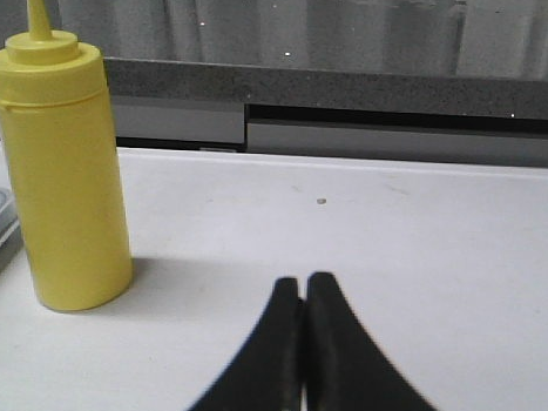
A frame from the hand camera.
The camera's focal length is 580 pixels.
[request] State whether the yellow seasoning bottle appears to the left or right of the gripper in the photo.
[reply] Left
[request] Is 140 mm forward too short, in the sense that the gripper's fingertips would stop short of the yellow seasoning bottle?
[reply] Yes
